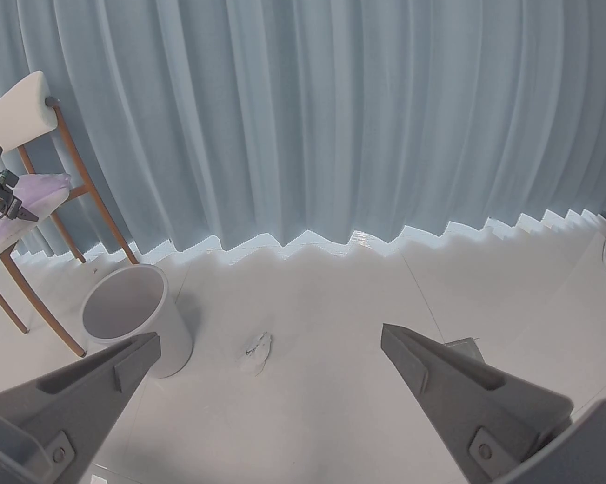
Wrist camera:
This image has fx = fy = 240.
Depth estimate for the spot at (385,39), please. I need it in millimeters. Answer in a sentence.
The camera sees the spot at (385,39) at a depth of 504 mm.
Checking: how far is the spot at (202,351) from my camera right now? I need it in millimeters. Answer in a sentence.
In this image, the depth of the spot at (202,351) is roughly 599 mm.
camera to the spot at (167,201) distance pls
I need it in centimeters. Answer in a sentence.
From the viewpoint of this photo, the spot at (167,201) is 75 cm away.
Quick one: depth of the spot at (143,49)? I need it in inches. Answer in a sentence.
Relative to the camera, the spot at (143,49) sits at a depth of 18 in.
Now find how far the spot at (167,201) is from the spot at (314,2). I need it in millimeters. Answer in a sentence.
The straight-line distance between the spot at (314,2) and the spot at (167,201) is 763 mm.
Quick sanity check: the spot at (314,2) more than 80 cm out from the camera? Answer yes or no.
No.
